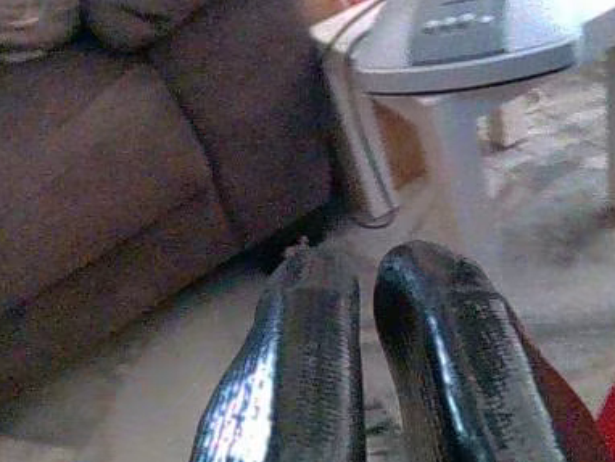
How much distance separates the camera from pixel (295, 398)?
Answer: 6.3cm.
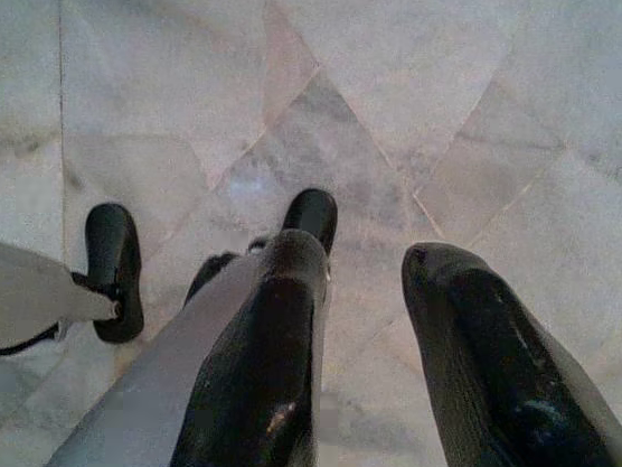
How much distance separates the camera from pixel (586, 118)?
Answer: 62.1cm.
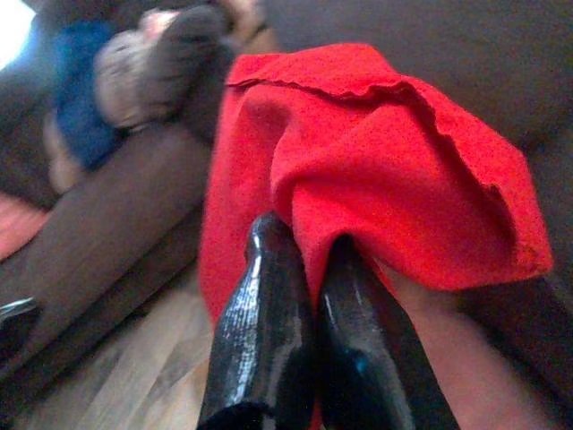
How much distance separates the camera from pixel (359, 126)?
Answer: 7.5cm.
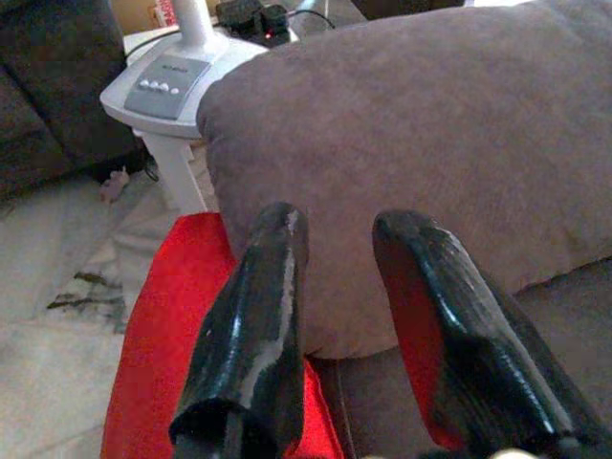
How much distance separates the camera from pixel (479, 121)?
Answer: 28.5cm.
